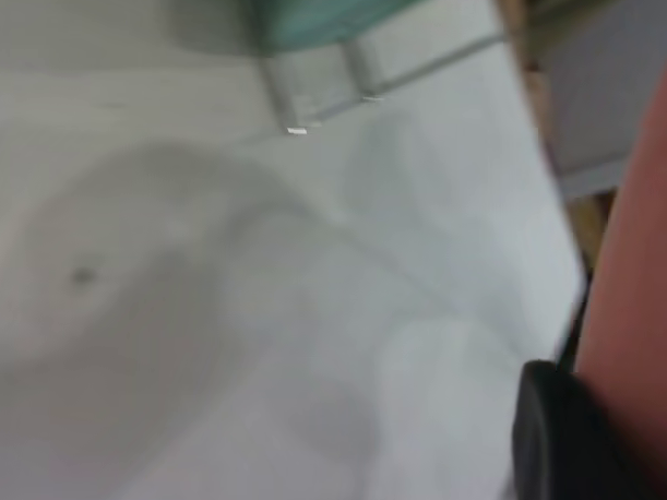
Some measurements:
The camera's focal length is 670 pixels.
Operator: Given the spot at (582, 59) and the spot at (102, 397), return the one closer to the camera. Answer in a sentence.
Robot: Of the spot at (102, 397) and the spot at (582, 59), the one nearer the lens is the spot at (102, 397).
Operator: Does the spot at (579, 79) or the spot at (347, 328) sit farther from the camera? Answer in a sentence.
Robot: Depth comparison of the spot at (579, 79) and the spot at (347, 328): the farther is the spot at (579, 79).
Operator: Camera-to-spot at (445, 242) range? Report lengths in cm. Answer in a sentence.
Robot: In this image, the depth of the spot at (445, 242) is roughly 43.8 cm.
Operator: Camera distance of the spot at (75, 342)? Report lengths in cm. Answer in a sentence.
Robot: From where the picture was taken, the spot at (75, 342) is about 21.7 cm away.
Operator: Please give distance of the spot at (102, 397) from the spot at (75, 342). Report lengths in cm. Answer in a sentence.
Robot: The spot at (102, 397) and the spot at (75, 342) sit about 2.0 cm from each other.
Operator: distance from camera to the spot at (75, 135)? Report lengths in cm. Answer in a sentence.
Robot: Seen from the camera, the spot at (75, 135) lies at a depth of 23.2 cm.
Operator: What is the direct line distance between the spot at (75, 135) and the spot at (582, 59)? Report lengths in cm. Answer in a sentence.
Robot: The straight-line distance between the spot at (75, 135) and the spot at (582, 59) is 166.8 cm.
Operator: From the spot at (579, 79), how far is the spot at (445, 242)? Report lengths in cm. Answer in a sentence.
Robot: The straight-line distance between the spot at (579, 79) and the spot at (445, 242) is 142.3 cm.
